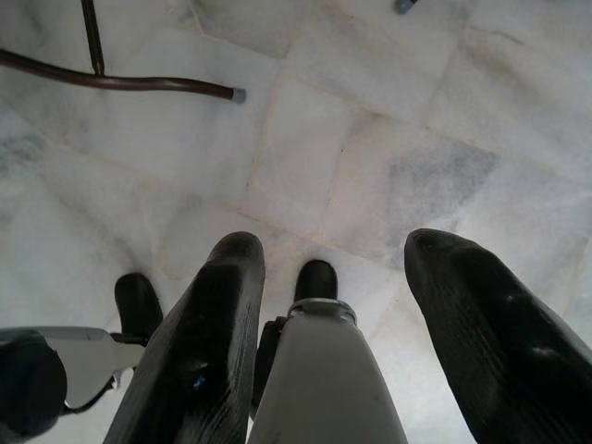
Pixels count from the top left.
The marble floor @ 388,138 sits 65.7 centimeters from the camera.
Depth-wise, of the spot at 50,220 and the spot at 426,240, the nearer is the spot at 426,240.
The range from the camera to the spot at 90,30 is 57.8 centimeters.
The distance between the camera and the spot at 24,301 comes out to 70.1 centimeters.
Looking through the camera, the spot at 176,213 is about 68.3 centimeters away.
